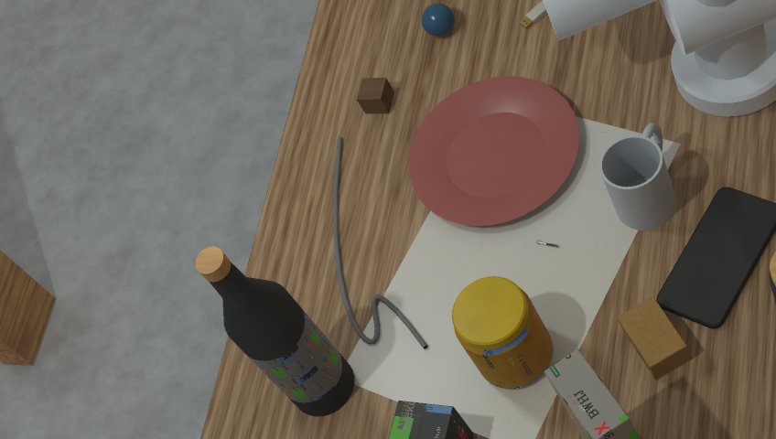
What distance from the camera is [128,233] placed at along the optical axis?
9.907ft

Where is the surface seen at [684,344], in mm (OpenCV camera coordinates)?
(303, 128, 1459)

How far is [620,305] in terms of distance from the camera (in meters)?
1.542

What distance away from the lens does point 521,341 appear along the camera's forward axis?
145.6cm

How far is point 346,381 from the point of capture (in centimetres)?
158.3

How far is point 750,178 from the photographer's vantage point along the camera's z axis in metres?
1.568

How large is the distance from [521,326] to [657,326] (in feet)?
0.483

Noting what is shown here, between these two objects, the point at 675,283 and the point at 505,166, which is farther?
the point at 505,166

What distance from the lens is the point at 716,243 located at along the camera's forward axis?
1532 millimetres

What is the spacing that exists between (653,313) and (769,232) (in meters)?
0.157

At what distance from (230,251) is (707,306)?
5.095 feet

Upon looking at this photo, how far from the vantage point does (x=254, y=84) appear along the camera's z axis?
3115mm

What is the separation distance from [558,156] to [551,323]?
0.688 ft

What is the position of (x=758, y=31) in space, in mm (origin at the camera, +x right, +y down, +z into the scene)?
(405, -206, 1556)

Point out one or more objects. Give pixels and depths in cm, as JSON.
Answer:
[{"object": "jar", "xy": [501, 332], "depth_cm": 144.6}]

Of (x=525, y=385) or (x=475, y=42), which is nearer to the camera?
(x=525, y=385)

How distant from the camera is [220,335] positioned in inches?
110.51

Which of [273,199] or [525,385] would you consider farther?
[273,199]
